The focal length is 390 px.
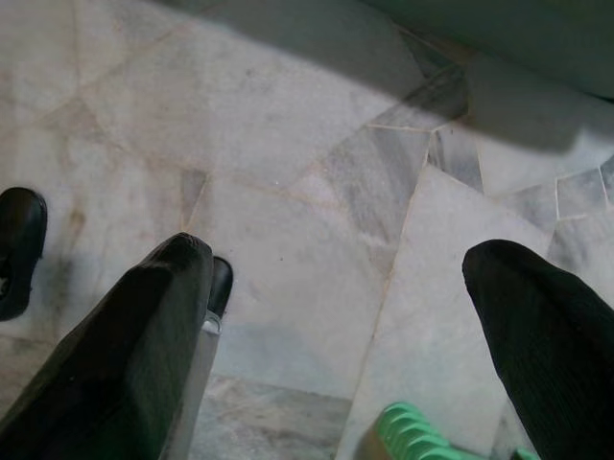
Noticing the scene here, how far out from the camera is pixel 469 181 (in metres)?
0.71

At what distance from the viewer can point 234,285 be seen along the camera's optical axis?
64.2 centimetres

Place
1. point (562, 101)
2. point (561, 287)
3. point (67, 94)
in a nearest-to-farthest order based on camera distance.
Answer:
point (561, 287) → point (67, 94) → point (562, 101)

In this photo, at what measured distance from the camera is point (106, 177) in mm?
603

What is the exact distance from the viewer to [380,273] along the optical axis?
68.5 cm

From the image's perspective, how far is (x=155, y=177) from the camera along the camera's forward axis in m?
0.61

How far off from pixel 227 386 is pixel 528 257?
25.52 inches

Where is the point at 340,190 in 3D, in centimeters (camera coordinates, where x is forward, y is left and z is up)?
(66.6, -5.6, 6.3)

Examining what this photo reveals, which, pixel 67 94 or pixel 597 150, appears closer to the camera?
pixel 67 94

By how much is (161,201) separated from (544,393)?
0.62m

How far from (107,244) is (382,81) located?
52.8cm

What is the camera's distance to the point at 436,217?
27.54 inches

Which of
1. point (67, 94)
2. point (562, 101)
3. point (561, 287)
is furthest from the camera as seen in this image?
point (562, 101)

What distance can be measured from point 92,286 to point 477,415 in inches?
28.29

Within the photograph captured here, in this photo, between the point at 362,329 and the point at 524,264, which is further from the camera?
the point at 362,329

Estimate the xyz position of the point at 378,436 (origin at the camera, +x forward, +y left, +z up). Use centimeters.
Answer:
(69.7, -12.8, -37.7)

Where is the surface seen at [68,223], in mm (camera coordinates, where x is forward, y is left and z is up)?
(598, 369, 5)

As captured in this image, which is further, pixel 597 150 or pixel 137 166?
pixel 597 150

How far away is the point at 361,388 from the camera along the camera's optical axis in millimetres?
689

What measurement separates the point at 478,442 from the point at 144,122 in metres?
0.82

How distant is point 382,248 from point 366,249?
0.093 ft

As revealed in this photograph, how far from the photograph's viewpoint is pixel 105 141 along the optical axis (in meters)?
0.60

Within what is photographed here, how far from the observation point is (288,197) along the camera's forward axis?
25.62 inches
